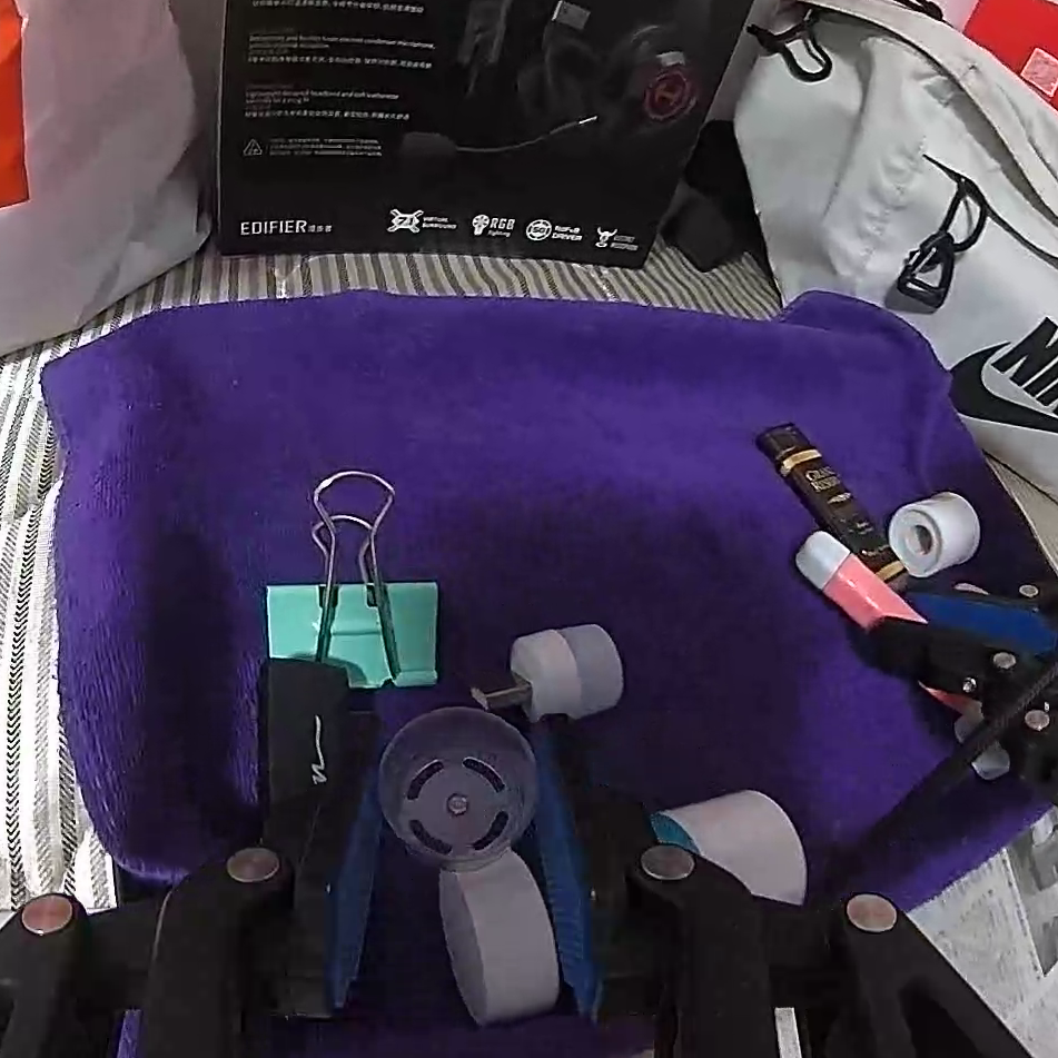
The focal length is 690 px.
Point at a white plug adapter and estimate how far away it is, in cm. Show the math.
Position in the image: (562, 673)
Endpoints: (517, 680), (621, 667)
Apparent span = sqrt((621 - 517)^2 + (680 - 667)^2) = 105 px
Physical span ≈ 2.6 cm
Depth = focal length * physical span / apparent span = 690 * 2.6 / 105 = 17.1 cm
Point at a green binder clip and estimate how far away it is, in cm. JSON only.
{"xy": [353, 623], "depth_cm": 16.1}
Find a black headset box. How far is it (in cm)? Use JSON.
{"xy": [490, 33], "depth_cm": 20.3}
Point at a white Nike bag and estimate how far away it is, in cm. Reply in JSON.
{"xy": [1001, 323], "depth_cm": 24.0}
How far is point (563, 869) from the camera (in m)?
0.084
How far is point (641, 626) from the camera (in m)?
0.193
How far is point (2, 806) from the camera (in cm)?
13.7
